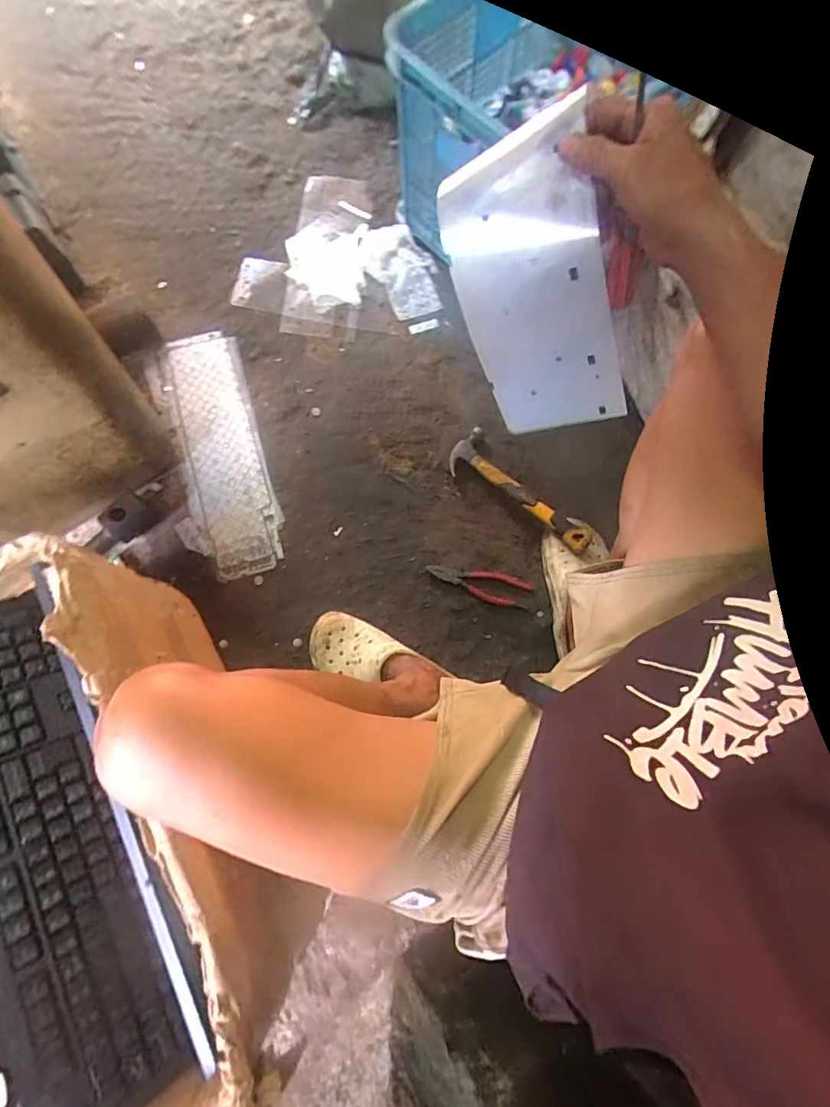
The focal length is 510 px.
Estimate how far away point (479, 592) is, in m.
0.831
